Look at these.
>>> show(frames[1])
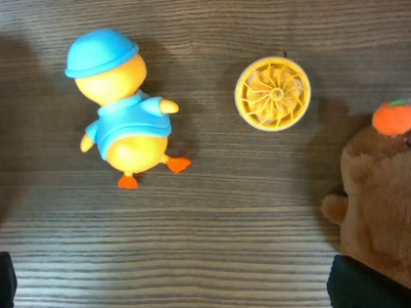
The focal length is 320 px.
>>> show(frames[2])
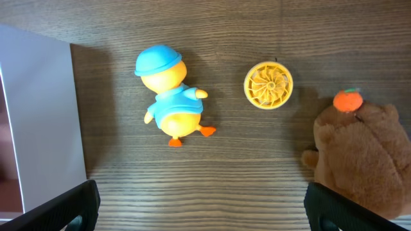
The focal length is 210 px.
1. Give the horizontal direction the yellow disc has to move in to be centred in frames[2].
Left.
